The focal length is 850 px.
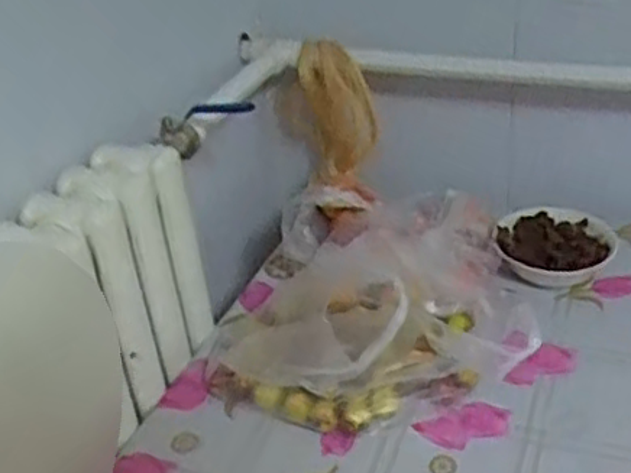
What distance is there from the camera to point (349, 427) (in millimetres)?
880

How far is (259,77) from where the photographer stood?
1320 millimetres

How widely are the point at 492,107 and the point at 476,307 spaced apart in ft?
1.418

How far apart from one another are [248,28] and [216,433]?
0.641 m

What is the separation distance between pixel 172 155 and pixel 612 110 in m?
0.619

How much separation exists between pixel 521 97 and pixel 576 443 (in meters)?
0.550

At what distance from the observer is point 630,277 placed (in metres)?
1.050

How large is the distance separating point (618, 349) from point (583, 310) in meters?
0.082

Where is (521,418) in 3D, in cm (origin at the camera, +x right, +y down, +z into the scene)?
(21.2, 18.8, 86.6)

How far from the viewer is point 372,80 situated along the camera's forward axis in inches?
53.46

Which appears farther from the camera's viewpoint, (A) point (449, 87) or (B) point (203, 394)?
(A) point (449, 87)

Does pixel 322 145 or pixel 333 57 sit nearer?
pixel 333 57

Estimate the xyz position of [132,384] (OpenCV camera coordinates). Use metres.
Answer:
(-0.195, 0.158, 0.929)

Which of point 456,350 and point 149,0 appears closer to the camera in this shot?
point 456,350

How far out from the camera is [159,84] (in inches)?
57.26

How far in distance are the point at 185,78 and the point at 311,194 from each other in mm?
383

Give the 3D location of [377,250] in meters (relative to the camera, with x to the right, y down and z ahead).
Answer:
(0.067, 0.016, 0.923)

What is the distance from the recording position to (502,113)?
1.314 meters

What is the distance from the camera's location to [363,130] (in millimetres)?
1358

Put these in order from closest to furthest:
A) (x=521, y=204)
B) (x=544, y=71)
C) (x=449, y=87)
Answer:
(x=544, y=71)
(x=449, y=87)
(x=521, y=204)

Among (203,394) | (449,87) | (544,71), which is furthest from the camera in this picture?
(449,87)

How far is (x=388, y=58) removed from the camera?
1242 mm

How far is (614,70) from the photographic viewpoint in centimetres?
109.9
